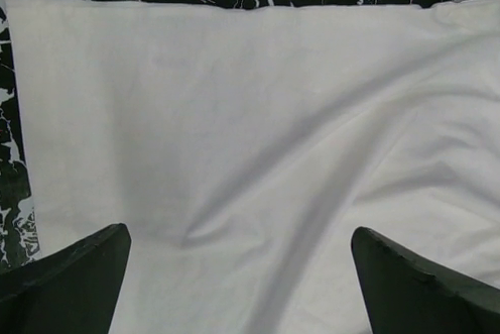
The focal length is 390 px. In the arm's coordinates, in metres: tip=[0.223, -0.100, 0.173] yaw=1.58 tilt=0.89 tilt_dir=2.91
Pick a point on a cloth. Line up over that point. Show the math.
Cloth: pixel (254, 171)
Where the gripper would land: (182, 205)
Offset right in the image ~ 0.059 m
Offset up in the image ~ 0.027 m
Image right, in the arm's axes = (cos(yaw), sin(yaw)) = (cos(1.58), sin(1.58)) = (-0.009, 1.000)
Image up, in the arm's axes = (-sin(yaw), cos(yaw)) = (-1.000, -0.009)
Move = offset right * image right + offset up * image up = 0.059 * (-0.009, 1.000) + 0.027 * (-1.000, -0.009) = (-0.028, 0.059) m
Goal = tip + move = (0.223, -0.100) + (-0.028, 0.059) = (0.195, -0.041) m
Length of the move = sqrt((-0.028)**2 + 0.059**2) = 0.065 m
Lined up to begin with (within 0.02 m)? 0.065 >= 0.02, so no
